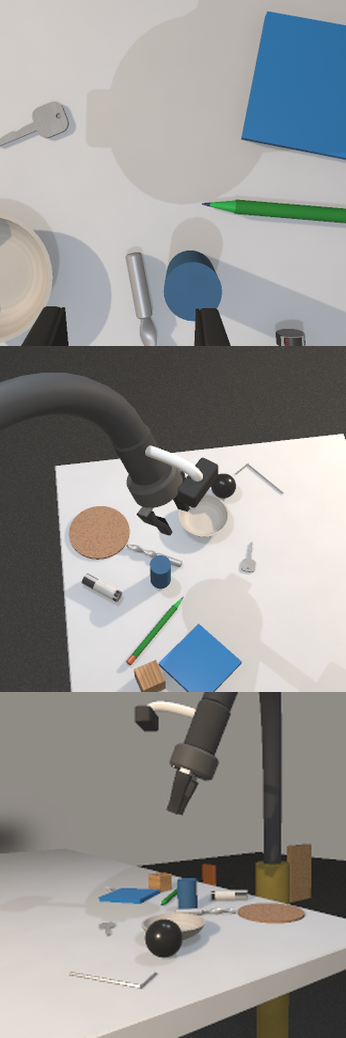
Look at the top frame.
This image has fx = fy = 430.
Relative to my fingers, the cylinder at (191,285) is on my right.
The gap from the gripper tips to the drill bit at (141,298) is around 15.4 cm.
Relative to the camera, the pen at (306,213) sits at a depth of 28.1 cm.
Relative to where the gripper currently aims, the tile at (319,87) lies 11.4 cm right and 4.5 cm up.
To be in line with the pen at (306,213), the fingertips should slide 10.4 cm right.
